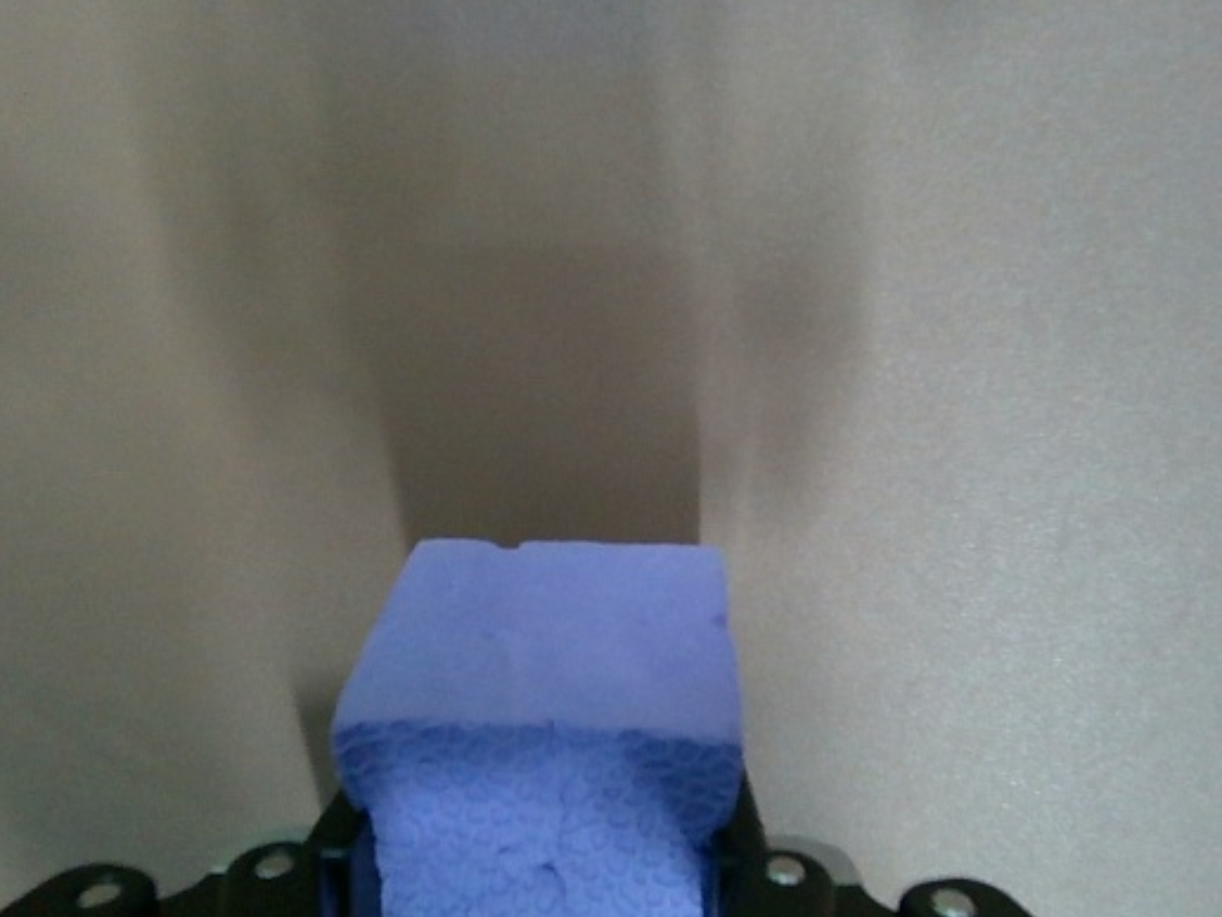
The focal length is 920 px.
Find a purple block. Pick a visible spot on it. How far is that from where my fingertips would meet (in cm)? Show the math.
Where the fingertips would meet: pixel (553, 819), depth ≈ 16.4 cm
Purple block: pixel (538, 735), depth ≈ 12.1 cm
Forward = object depth - fingertip depth = 12.1 - 16.4 = -4.3 cm
Right of the fingertips ≈ 0.1 cm
Down from the fingertips ≈ -2.7 cm
Distance = √(forward² + right² + down²) = √((-4.3)² + 0.1² + (-2.7)²) = 5.1 cm
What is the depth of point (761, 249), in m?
0.18
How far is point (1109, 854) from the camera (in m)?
0.20
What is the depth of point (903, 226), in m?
0.17
